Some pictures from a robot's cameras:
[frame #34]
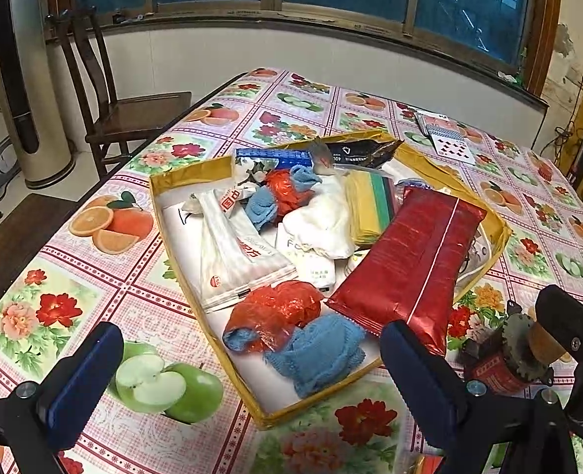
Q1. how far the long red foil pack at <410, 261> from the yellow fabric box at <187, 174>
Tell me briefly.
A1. roughly 20.6 cm

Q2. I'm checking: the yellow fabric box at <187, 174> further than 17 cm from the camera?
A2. Yes.

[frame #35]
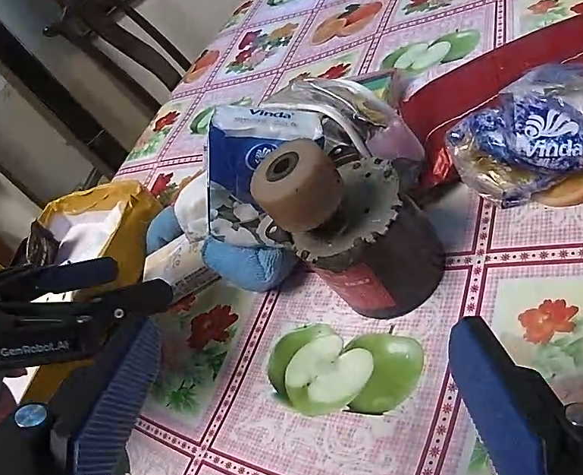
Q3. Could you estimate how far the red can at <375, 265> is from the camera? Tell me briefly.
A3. It's roughly 18.8 cm from the lens.

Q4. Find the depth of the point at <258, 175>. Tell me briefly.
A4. Close to 18.2 cm.

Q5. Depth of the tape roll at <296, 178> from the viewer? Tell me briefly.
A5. Somewhere near 16.8 cm.

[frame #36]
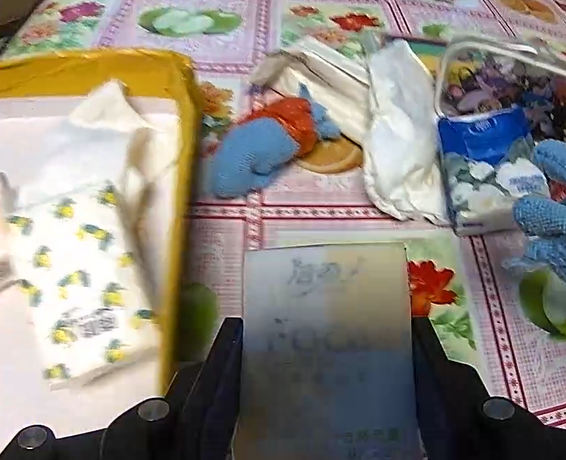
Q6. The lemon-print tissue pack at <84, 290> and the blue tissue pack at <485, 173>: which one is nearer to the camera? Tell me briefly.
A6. The lemon-print tissue pack.

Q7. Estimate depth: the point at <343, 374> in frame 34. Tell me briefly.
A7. Maybe 16.1 cm.

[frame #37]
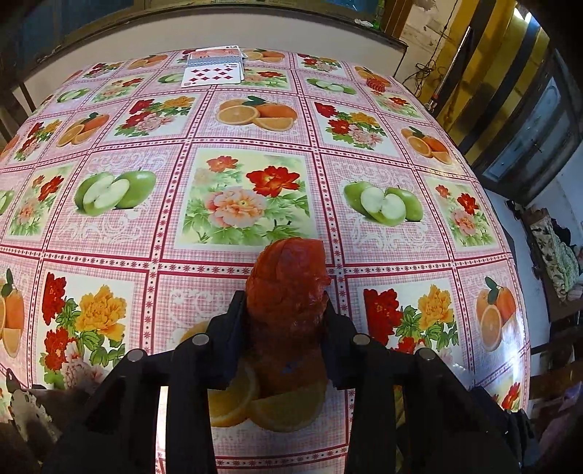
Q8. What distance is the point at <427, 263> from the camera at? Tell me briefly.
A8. It's roughly 17.3 cm from the lens.

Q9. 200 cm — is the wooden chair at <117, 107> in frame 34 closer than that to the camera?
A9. Yes.

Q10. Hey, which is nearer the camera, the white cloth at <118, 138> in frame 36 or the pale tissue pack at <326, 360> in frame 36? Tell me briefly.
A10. It's the pale tissue pack.

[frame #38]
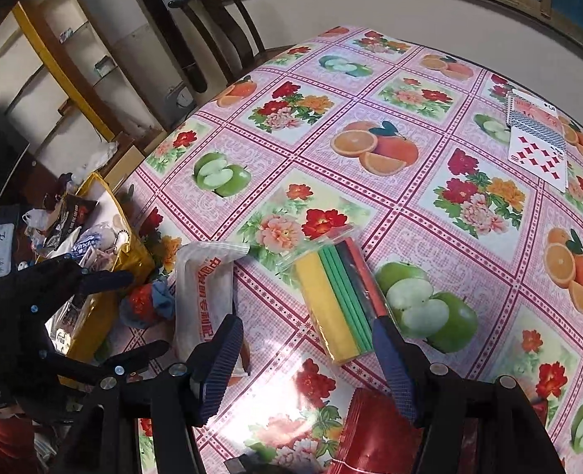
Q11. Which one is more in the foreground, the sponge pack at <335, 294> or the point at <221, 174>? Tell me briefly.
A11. The sponge pack at <335, 294>, by the look of it.

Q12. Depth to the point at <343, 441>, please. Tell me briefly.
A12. That's 11.7 cm.

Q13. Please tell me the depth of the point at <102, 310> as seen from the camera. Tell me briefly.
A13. About 19.9 cm.

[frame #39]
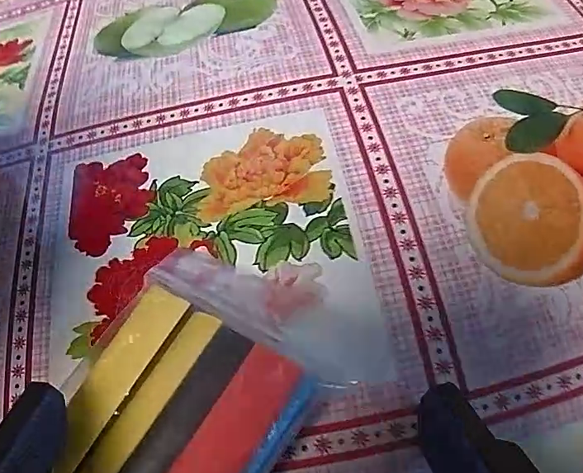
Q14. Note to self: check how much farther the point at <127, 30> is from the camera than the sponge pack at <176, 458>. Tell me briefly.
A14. Around 11.1 cm, I think.

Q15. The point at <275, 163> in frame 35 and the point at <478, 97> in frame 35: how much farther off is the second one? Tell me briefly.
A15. Estimated 5.3 cm.

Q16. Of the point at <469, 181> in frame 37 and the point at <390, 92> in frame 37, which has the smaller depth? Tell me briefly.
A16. I'd say the point at <469, 181> in frame 37.

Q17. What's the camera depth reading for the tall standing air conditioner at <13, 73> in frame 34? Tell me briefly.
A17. I'd estimate 88.6 cm.

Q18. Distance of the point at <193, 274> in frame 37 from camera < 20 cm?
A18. Yes.

